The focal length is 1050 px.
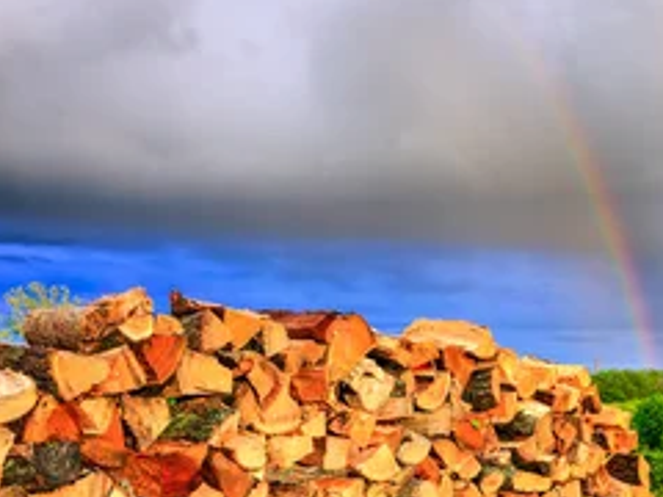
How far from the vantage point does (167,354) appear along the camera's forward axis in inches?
224

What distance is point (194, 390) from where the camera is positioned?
5.83 m

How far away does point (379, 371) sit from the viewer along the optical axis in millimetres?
6931

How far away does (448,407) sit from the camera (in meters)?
7.57

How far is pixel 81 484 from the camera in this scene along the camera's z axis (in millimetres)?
5207

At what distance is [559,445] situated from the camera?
28.5 ft

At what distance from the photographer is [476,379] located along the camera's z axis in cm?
796

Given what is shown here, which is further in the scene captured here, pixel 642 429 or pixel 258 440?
pixel 642 429

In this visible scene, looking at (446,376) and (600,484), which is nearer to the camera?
(446,376)

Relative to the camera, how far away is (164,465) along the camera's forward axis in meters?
5.59

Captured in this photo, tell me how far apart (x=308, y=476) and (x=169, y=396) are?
1053mm

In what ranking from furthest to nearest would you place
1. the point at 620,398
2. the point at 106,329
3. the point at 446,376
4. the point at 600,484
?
the point at 620,398
the point at 600,484
the point at 446,376
the point at 106,329

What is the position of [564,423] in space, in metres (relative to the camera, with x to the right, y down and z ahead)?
(1.99, 1.50, 8.78)

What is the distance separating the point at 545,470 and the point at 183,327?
377 centimetres

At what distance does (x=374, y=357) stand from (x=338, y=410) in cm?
57

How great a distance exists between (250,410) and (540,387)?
3.42 m

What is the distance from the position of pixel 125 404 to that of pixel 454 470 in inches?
111

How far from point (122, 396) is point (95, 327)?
0.40 metres

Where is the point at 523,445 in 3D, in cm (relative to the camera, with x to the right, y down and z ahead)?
(153, 158, 823)

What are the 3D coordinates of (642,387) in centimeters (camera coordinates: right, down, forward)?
(1418, 640, 4712)

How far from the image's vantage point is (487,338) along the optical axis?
807cm

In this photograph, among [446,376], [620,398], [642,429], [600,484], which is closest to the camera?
[446,376]

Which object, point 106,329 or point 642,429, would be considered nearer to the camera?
point 106,329
